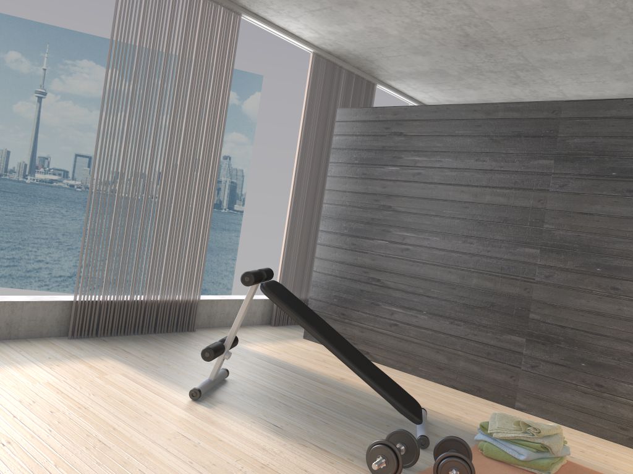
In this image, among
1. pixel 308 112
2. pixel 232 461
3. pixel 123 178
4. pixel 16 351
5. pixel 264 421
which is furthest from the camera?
pixel 308 112

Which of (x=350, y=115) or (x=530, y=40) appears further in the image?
(x=350, y=115)

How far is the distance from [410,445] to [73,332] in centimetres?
259

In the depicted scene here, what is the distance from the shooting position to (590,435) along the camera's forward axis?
3.44 m

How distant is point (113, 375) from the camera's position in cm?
323

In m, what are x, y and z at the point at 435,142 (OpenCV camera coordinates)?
(0.94, -0.75, 4.34)

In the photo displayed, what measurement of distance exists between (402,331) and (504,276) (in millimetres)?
944

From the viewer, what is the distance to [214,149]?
4629 mm

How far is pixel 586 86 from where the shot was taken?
17.4ft

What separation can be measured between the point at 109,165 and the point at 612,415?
12.2ft

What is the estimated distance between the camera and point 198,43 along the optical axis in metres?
4.34

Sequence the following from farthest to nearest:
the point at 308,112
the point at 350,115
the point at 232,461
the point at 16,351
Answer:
the point at 308,112 → the point at 350,115 → the point at 16,351 → the point at 232,461

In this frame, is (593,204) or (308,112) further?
(308,112)

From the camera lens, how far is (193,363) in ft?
12.2

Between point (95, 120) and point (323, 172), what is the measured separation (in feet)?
95.4

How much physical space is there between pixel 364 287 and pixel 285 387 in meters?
1.43

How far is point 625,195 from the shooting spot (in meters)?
3.44

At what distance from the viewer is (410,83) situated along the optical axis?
20.0ft

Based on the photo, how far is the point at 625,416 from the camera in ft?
11.0

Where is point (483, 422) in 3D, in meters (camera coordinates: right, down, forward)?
(0.89, 0.99, 2.92)

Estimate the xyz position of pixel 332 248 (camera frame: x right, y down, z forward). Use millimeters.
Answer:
(147, 103, 4919)

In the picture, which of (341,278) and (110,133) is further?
(341,278)

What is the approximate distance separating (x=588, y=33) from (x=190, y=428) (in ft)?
12.7
